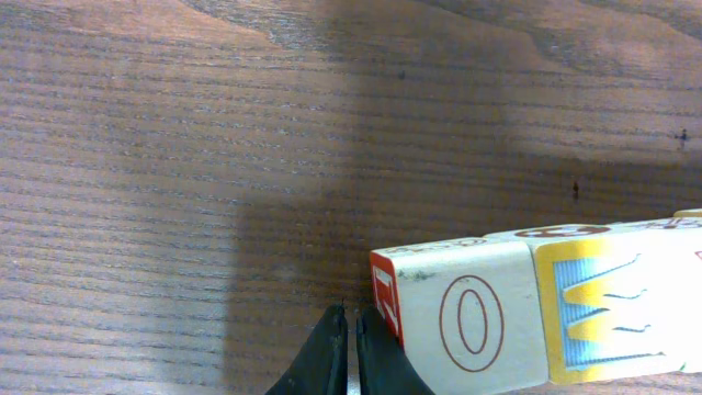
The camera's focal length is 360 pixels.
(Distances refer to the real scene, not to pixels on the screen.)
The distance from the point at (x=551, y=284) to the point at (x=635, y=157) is 0.064 metres.
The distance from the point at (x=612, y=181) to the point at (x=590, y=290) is 0.051 metres.
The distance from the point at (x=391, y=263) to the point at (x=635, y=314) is 0.052 metres.
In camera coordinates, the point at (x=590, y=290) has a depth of 0.074 metres.
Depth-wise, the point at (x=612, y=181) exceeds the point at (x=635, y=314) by 0.034 metres.
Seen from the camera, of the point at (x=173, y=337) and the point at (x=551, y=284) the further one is the point at (x=173, y=337).
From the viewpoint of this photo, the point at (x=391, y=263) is 0.075 metres away.
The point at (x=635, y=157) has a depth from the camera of 0.108 metres.
